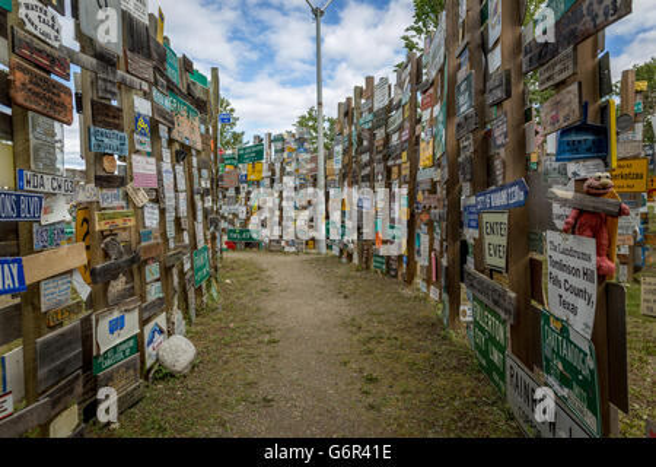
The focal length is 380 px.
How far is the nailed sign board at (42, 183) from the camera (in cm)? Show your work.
Opposite edges: (16, 178), (75, 187)
Physical size ~ 37.7 cm
Size in pixels = sqrt((75 - 16)**2 + (187 - 178)**2) = 60 px
Distance from the camera = focal length * physical size / size in pixels = 380 * 37.7 / 60 = 238.8 cm
